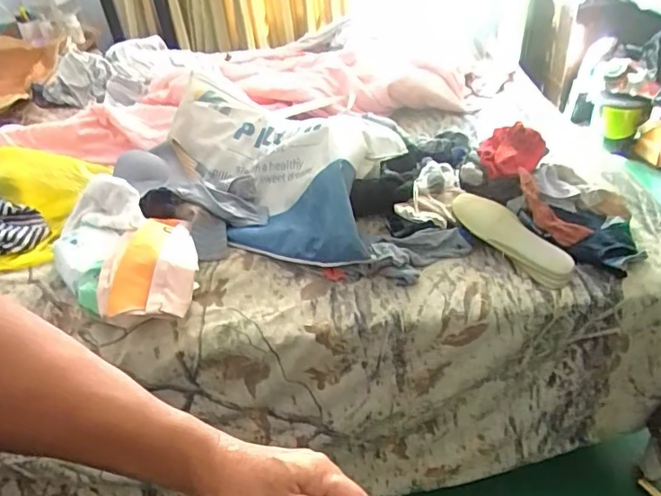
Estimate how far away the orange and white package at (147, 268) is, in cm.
92.3
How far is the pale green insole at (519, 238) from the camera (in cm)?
93.9
